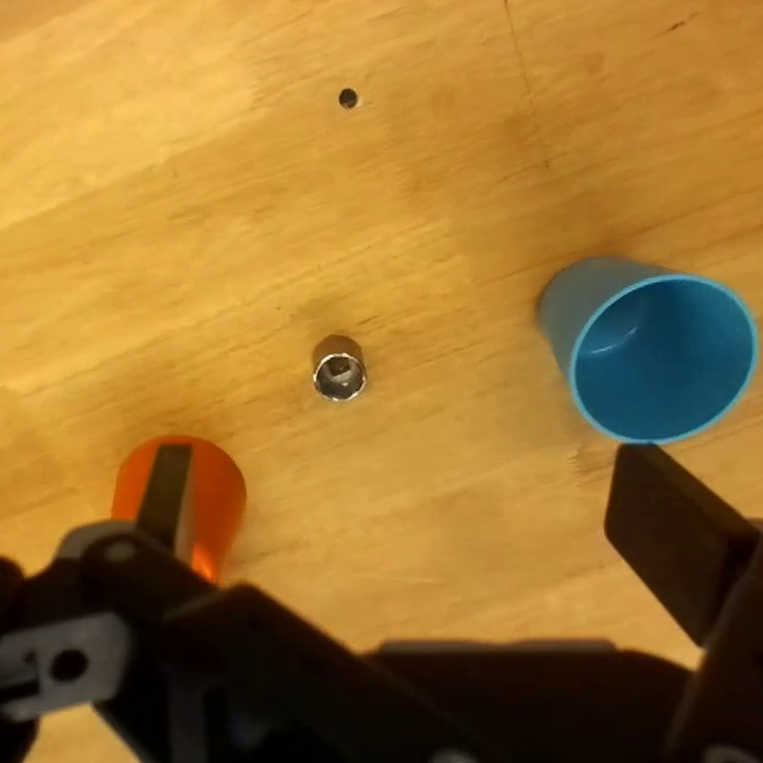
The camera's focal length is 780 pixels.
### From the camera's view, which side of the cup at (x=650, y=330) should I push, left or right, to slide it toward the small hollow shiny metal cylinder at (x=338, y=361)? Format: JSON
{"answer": "right"}

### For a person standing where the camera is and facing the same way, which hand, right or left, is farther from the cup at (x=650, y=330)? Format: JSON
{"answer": "left"}

